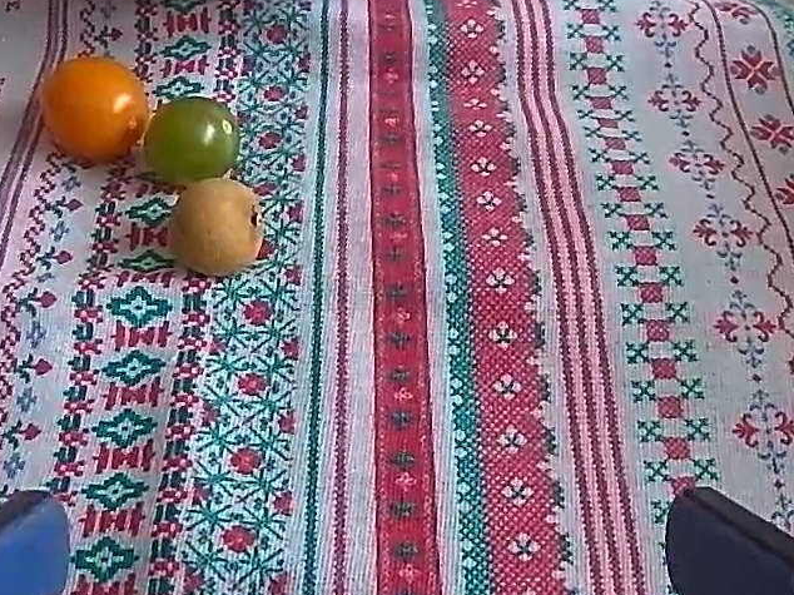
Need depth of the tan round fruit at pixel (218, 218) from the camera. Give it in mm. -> About 235 millimeters.
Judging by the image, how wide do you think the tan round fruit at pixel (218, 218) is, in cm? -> Looks like 2.4 centimeters.
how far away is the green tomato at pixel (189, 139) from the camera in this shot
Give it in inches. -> The depth is 10.1 inches.
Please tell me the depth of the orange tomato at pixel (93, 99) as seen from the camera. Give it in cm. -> Close to 26.2 centimeters.
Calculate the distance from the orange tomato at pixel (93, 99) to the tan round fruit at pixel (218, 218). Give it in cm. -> That's roughly 6.2 centimeters.
